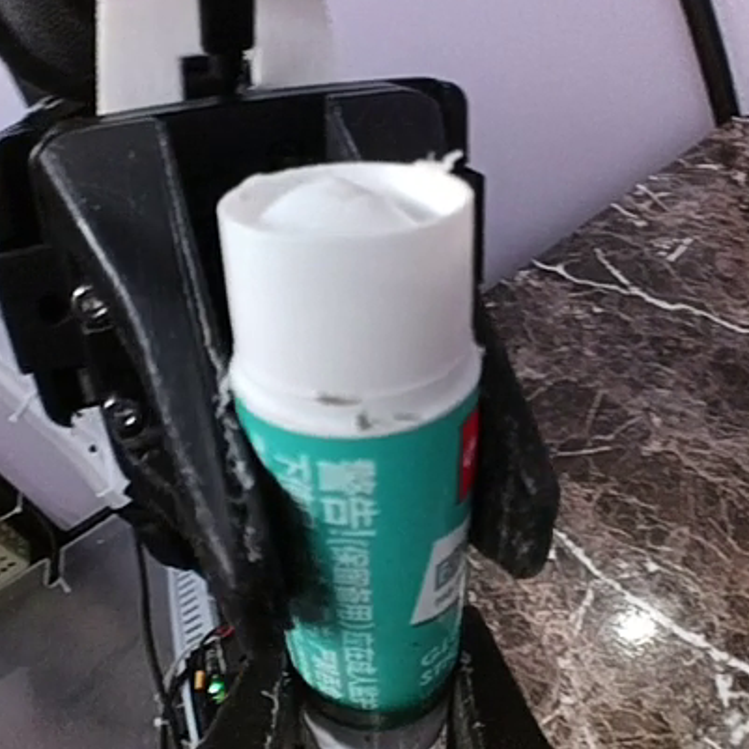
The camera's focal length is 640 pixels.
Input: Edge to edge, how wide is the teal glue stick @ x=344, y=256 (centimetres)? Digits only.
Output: 2.0
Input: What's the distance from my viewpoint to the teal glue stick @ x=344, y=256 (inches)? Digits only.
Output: 1.8
